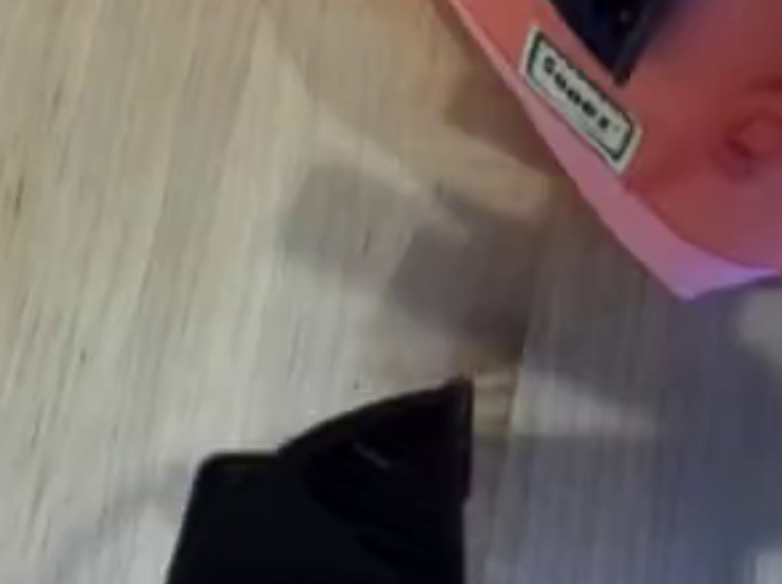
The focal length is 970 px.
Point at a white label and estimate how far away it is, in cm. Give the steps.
Location: (601, 121)
Edge pixels: (527, 48), (633, 153)
Span in pixels = √((633 − 527)² + (153 − 48)²) = 149 px
Real span ≈ 3.7 cm
Depth = focal length × real span / span in pixels = 970 × 3.7 / 149 = 24.1 cm
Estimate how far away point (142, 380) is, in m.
0.26
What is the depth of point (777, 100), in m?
0.19
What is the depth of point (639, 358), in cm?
26.1
